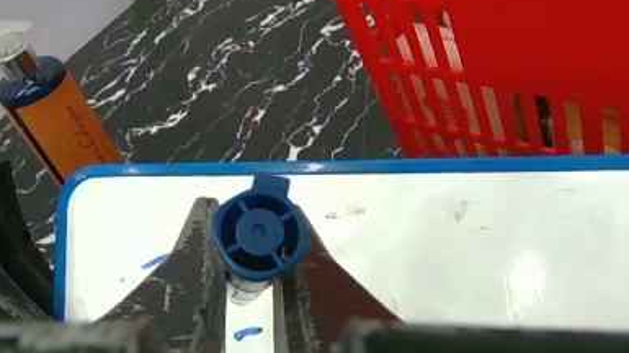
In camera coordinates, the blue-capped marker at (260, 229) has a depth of 0.10 metres.
